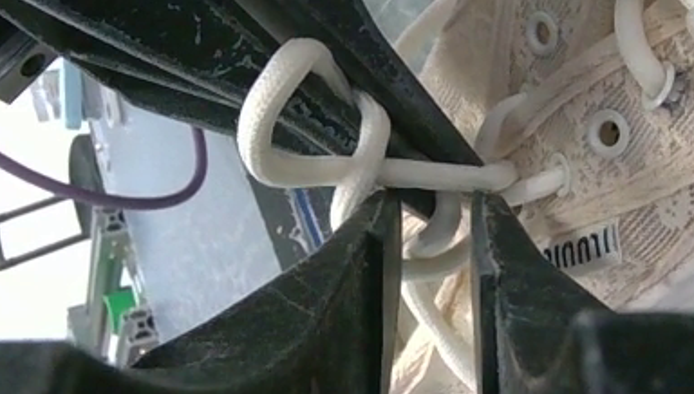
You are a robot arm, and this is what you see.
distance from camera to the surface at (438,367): 7.1 inches
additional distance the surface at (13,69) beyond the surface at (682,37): 2.0 inches
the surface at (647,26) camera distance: 4.9 inches
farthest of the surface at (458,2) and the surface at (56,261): the surface at (56,261)
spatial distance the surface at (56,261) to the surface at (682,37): 105.9 inches
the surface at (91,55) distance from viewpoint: 6.1 inches
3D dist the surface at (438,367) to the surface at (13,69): 4.3 inches
